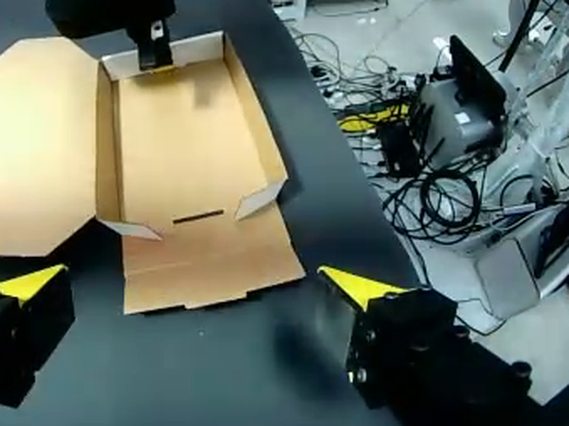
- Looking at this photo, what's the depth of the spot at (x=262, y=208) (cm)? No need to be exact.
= 30
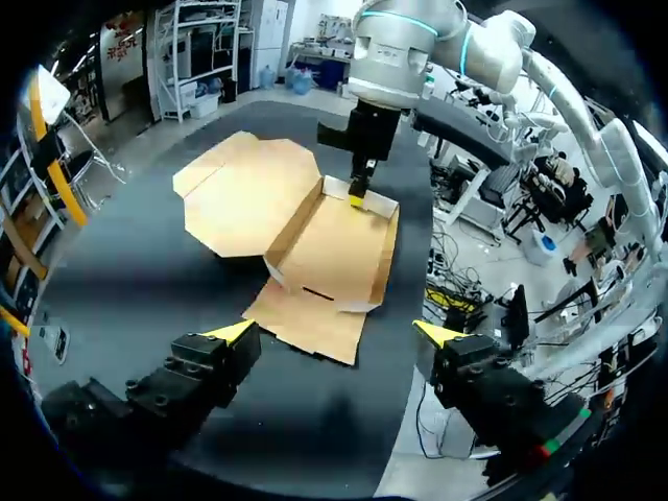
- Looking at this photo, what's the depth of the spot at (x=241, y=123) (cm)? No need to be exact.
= 55
